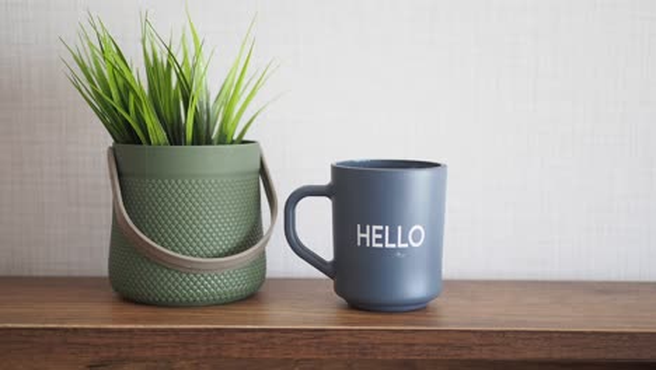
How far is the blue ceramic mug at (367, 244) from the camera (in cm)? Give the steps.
Endpoints: (284, 233), (443, 233)
Physical size ≈ 11.7 cm
Size in the image = 443 − 284 = 159 px
Focal length ≈ 800 px
Depth = focal length × physical size / size in the image = 800 × 11.7 / 159 = 58.9 cm
